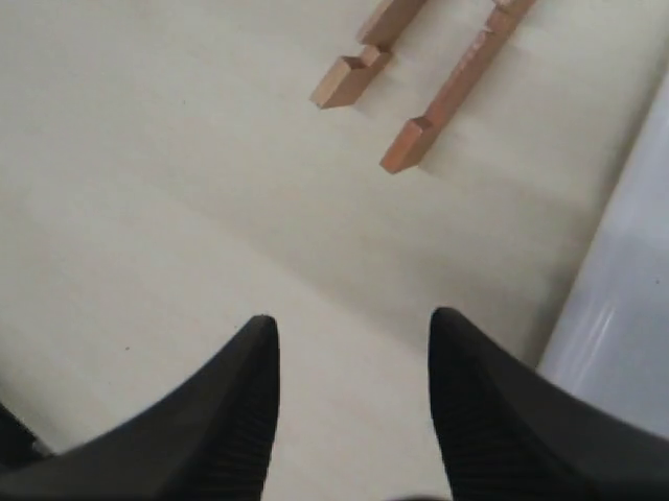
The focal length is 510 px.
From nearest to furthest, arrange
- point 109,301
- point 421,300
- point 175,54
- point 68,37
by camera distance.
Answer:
point 421,300 < point 175,54 < point 68,37 < point 109,301

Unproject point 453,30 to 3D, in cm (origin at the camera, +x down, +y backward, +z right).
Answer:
(-6.6, -17.2, 4.0)

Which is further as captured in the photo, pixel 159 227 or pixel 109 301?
pixel 109 301

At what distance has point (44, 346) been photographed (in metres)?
0.33

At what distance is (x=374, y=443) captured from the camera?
0.747 ft

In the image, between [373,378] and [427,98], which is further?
[373,378]

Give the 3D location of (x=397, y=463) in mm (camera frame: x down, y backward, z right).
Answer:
(101, -225, 28)

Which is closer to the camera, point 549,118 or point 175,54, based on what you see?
point 549,118

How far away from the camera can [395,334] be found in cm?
21.0

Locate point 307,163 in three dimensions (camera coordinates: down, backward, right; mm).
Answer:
(-27, -210, -10)

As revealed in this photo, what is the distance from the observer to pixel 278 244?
0.744ft

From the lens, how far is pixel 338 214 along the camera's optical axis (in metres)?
0.21

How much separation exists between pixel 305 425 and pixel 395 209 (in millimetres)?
117

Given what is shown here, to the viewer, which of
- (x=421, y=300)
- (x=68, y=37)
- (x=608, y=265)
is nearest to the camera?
(x=608, y=265)

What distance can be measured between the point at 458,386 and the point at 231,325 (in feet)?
0.57

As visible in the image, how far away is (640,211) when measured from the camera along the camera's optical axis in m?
0.16

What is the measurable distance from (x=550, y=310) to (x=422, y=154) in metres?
0.07

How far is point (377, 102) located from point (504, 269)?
0.08m

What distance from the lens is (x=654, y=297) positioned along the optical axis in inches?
6.44

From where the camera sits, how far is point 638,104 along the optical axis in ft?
0.50

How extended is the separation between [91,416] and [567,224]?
0.30 metres

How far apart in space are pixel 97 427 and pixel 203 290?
14.6 centimetres

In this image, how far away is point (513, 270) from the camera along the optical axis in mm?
182
